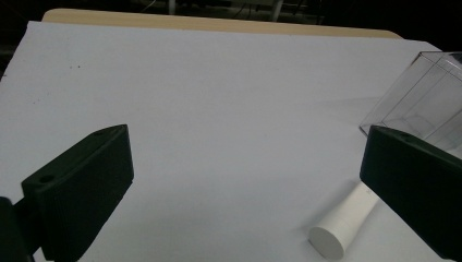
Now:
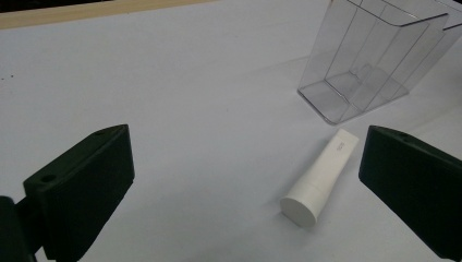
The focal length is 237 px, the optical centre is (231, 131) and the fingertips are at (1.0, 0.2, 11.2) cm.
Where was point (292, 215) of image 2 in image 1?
[319, 245]
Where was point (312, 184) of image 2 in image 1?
[343, 217]
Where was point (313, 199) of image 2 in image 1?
[343, 231]
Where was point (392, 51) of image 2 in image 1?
[442, 108]
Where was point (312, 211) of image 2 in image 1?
[341, 243]
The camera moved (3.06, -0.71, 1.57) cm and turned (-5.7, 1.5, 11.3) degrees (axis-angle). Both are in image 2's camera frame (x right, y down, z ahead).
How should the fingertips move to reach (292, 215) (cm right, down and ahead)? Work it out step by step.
Match in image 1: (319, 245)
Lens distortion: small
Corrected for the turn = (319, 245) rotated by (5.7, -1.5, -11.3) degrees = (326, 199)
Parallax in x = 326 − 292 = 34 px
Pixels from centre = 326 − 231 = 95 px
Depth = (focal length × move right − pixels from centre × move ahead) ÷ parallax = (237 × 3.06 − 95 × 1.57) ÷ 34 = (725.22 − 149.15) ÷ 34 = 576.07 ÷ 34 = 16.9 cm
Right of the camera = (x − centre x) × depth ÷ focal length = (292 − 231) × 16.9 ÷ 237 = 4.3 cm
Down from the camera = (y − centre y) × depth ÷ focal length = (215 − 131) × 16.9 ÷ 237 = 6.0 cm
Offset = (right, down, depth) − fingertips = (4.3, 6.0, 16.9) − (1.0, 0.2, 11.2) = (3.3, 5.8, 5.7) cm
Is that point where the fingertips would close? no
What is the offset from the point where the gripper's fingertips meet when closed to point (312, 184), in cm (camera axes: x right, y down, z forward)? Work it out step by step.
Match in image 1: (343, 217)
Lens distortion: small
Corrected for the turn = (343, 217) rotated by (5.7, -1.5, -11.3) degrees = (345, 169)
Parallax in x = 345 − 312 = 33 px
Pixels from centre = 345 − 231 = 114 px
Depth = (focal length × move right − pixels from centre × move ahead) ÷ parallax = (237 × 3.06 − 114 × 1.57) ÷ 33 = (725.22 − 178.98) ÷ 33 = 546.24 ÷ 33 = 16.6 cm
Right of the camera = (x − centre x) × depth ÷ focal length = (312 − 231) × 16.6 ÷ 237 = 5.7 cm
Down from the camera = (y − centre y) × depth ÷ focal length = (184 − 131) × 16.6 ÷ 237 = 3.7 cm
Offset = (right, down, depth) − fingertips = (5.7, 3.7, 16.6) − (1.0, 0.2, 11.2) = (4.7, 3.5, 5.4) cm
Is that point where the fingertips would close? no
